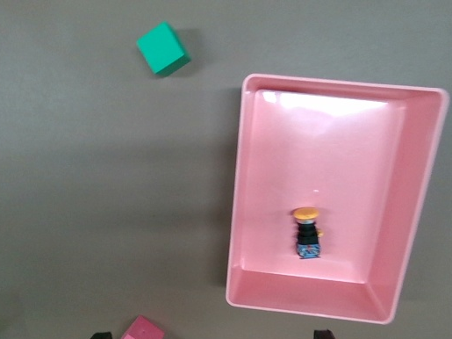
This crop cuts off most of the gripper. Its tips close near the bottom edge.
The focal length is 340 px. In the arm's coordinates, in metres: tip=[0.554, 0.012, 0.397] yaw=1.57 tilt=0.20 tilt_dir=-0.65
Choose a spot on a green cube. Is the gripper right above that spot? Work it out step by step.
Green cube: at (162, 50)
Going straight down, the gripper lands at: (257, 181)
Gap right in the picture: about -0.125 m
Gap up in the picture: about 0.189 m
Picture right, in the arm's axes = (cos(yaw), sin(yaw)) = (cos(1.57), sin(1.57)) = (0.001, 1.000)
Picture up, in the arm's axes = (-sin(yaw), cos(yaw)) = (-1.000, 0.001)
Move = gap right * picture right + gap up * picture up = -0.125 * (0.001, 1.000) + 0.189 * (-1.000, 0.001) = (-0.189, -0.125) m
Goal = tip + move = (0.554, 0.012) + (-0.189, -0.125) = (0.365, -0.113) m
Distance to move = sqrt((-0.189)^2 + (-0.125)^2) = 0.227 m
Lined up (within 0.02 m)? 0.227 >= 0.02, so no
